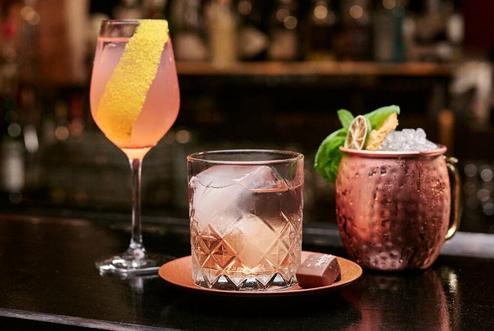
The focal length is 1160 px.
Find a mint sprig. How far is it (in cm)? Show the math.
Position in the image: (338, 137)
Opposite edges: (315, 169), (393, 105)
Size in the image = √((393 − 315)² + (169 − 105)²) = 101 px
Physical size ≈ 7.9 cm
Depth = focal length × physical size ÷ size in the image = 1160 × 7.9 ÷ 101 = 90.7 cm
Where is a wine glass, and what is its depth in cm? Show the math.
Position in the image: (135, 111)
Opposite edges: (132, 273), (135, 19)
Size in the image = √((135 − 132)² + (273 − 19)²) = 254 px
Physical size ≈ 19.8 cm
Depth = focal length × physical size ÷ size in the image = 1160 × 19.8 ÷ 254 = 90.4 cm
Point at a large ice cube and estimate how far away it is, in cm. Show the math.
Position in the image: (228, 193)
Opposite edges: (191, 211), (273, 171)
Size in the image = √((273 − 191)² + (211 − 171)²) = 91 px
Physical size ≈ 6.1 cm
Depth = focal length × physical size ÷ size in the image = 1160 × 6.1 ÷ 91 = 77.8 cm
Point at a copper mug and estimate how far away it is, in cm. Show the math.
Position in the image: (396, 207)
Opposite edges: (340, 235), (458, 174)
Size in the image = √((458 − 340)² + (235 − 174)²) = 133 px
Physical size ≈ 9.8 cm
Depth = focal length × physical size ÷ size in the image = 1160 × 9.8 ÷ 133 = 85.5 cm
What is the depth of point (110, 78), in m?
0.903
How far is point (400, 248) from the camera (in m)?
0.856
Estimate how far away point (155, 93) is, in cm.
90.7
